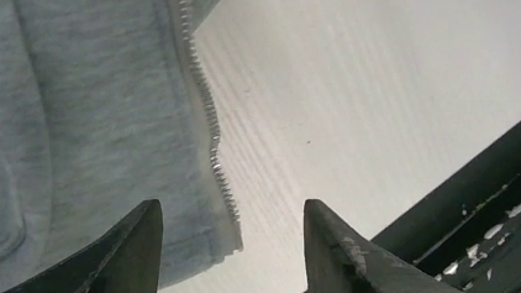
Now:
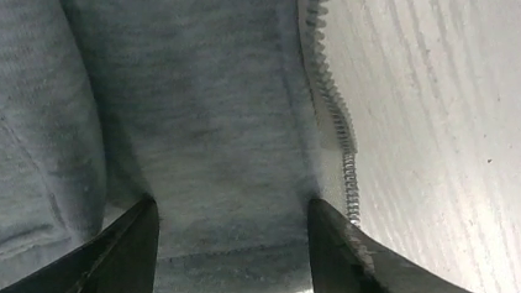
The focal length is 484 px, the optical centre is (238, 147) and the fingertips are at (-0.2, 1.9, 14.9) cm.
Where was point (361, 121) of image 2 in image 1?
[218, 111]
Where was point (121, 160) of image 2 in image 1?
[60, 172]
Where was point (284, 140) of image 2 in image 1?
[174, 139]
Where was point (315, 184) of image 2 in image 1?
[198, 181]
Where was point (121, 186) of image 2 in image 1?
[61, 198]
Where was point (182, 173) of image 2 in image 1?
[104, 182]
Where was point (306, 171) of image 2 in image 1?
[191, 168]
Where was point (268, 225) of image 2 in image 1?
[172, 225]
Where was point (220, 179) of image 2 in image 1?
[132, 186]
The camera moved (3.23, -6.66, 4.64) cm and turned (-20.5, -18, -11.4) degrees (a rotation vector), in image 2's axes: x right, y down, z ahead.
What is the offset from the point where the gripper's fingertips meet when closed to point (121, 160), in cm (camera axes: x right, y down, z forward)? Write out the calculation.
Match in image 1: (60, 172)
Lens distortion: small
Without the rotation = (60, 172) rotated by (20.5, 18, 11.4) degrees = (231, -23)
Disparity in y = -23 - 160 = -183 px
Pixels from centre = -23 - 147 = -170 px
Depth = (focal length · move down - pixels from centre · move ahead) / disparity = (484 · (-6.66) - (-170) · 4.64) / (-183) = (-3223.44 - (-788.8)) / (-183) = -2434.64 / (-183) = 13.3 cm
Right of the camera = (x - centre x) · depth / focal length = (121 - 238) · 13.3 / 484 = -3.2 cm
Down from the camera = (y - centre y) · depth / focal length = (160 - 147) · 13.3 / 484 = 0.4 cm
Offset = (right, down, depth) - fingertips = (-3.2, 0.4, 13.3) - (-0.2, 1.9, 14.9) = (-3.0, -1.5, -1.6) cm
Would the fingertips close on that exact spot? no
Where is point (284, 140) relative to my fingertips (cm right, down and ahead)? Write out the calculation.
Match in image 1: (174, 139)
Lens distortion: small
Without the rotation = (174, 139) rotated by (20.5, 18, 11.4) degrees = (351, -42)
Disparity in y = -42 - 140 = -182 px
Pixels from centre = -42 - 147 = -189 px
Depth = (focal length · move down - pixels from centre · move ahead) / disparity = (484 · (-6.66) - (-189) · 4.64) / (-182) = (-3223.44 - (-876.96)) / (-182) = -2346.48 / (-182) = 12.9 cm
Right of the camera = (x - centre x) · depth / focal length = (284 - 238) · 12.9 / 484 = 1.2 cm
Down from the camera = (y - centre y) · depth / focal length = (140 - 147) · 12.9 / 484 = -0.2 cm
Offset = (right, down, depth) - fingertips = (1.2, -0.2, 12.9) - (-0.2, 1.9, 14.9) = (1.4, -2.1, -2.0) cm
Would the fingertips close on that exact spot? no
